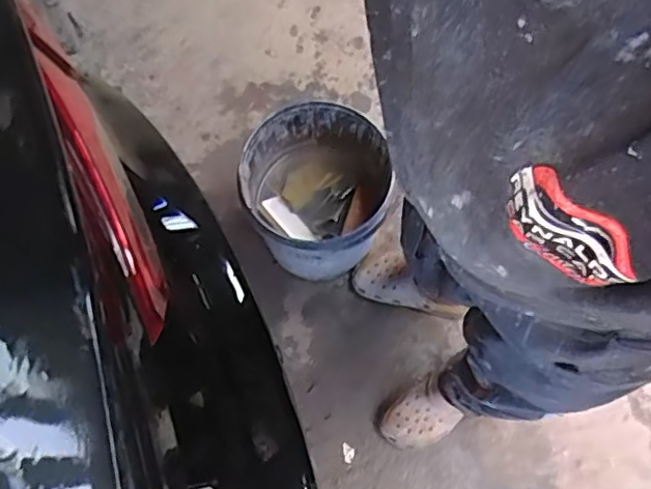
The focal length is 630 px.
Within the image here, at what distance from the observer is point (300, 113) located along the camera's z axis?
1.25 meters

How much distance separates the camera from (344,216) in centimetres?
131.7

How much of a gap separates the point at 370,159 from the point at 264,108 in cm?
41.2

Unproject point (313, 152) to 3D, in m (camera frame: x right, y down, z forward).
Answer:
(-0.027, -0.204, 1.409)

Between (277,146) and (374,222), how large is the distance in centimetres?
29.4

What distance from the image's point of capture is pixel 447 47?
307mm

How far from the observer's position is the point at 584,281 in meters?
0.30

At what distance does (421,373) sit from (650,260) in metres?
1.17

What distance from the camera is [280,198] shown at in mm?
1368

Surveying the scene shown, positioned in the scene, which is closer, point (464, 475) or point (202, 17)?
point (464, 475)

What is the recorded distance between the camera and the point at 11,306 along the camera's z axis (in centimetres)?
39.4

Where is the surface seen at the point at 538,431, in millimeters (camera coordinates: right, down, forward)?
(440, 386, 1306)

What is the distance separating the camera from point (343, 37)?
5.343 ft

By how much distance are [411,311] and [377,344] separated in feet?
0.35

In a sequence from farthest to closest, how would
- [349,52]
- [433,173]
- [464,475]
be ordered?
1. [349,52]
2. [464,475]
3. [433,173]

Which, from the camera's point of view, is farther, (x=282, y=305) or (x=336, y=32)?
(x=336, y=32)

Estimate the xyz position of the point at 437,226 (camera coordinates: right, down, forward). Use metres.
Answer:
(0.080, -0.013, 0.447)

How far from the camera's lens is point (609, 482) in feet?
4.21

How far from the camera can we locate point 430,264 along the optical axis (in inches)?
33.72

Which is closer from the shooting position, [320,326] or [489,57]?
[489,57]

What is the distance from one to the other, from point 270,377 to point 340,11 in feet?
3.90

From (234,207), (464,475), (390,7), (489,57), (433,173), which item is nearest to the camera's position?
(489,57)

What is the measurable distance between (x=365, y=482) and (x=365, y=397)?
0.17 m
